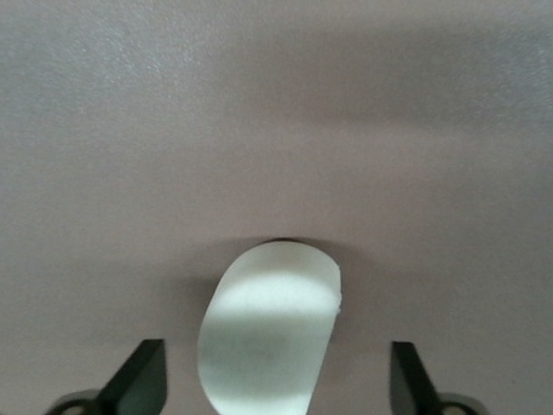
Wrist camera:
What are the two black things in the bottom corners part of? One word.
Gripper
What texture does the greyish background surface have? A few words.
Fine, grainy, slightly shiny
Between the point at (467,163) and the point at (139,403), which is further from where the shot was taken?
The point at (467,163)
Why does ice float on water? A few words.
It is less dense
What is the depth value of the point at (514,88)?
15.2 cm
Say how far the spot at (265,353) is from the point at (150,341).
3.7 cm
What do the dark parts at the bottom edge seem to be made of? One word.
Plastic
